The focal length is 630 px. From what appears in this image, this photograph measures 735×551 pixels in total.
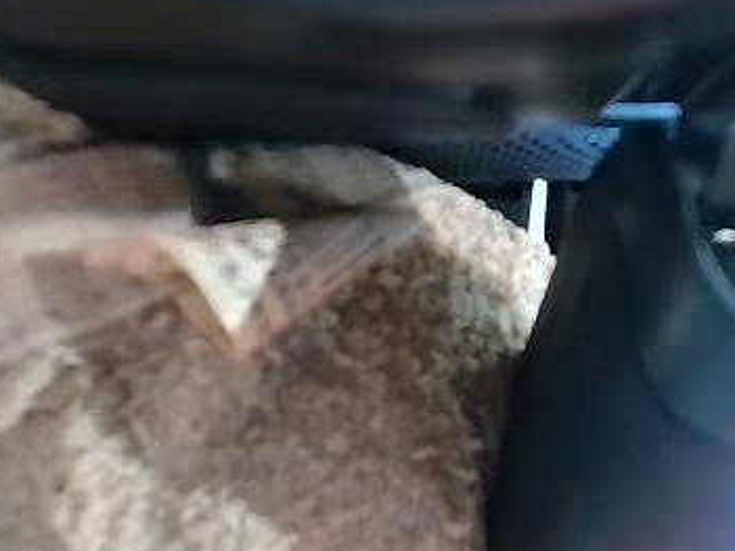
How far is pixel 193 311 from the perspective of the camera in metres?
0.073

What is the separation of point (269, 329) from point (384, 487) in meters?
0.023

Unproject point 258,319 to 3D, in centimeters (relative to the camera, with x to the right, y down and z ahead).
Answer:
(-1.2, 0.5, 7.1)

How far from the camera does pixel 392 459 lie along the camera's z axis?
0.074m

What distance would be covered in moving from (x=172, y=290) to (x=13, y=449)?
24 mm

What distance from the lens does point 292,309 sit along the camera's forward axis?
2.89 inches

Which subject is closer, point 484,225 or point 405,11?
point 405,11

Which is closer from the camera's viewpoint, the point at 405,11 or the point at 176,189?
the point at 405,11

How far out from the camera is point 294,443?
2.90 inches

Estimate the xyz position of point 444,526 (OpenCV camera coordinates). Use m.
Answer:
(0.009, 0.030, 0.073)

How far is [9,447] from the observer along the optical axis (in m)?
0.072

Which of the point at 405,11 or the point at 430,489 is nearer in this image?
the point at 405,11

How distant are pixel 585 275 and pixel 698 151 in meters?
0.015

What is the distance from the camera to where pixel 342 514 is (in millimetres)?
73

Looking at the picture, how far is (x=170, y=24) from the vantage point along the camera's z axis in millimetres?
57

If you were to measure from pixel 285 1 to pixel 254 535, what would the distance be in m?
0.054

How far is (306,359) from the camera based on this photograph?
0.075 meters

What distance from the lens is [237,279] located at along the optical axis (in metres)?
0.070

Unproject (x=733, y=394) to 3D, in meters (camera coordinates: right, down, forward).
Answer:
(0.029, 0.009, 0.046)

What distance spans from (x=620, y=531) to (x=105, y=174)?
66 mm
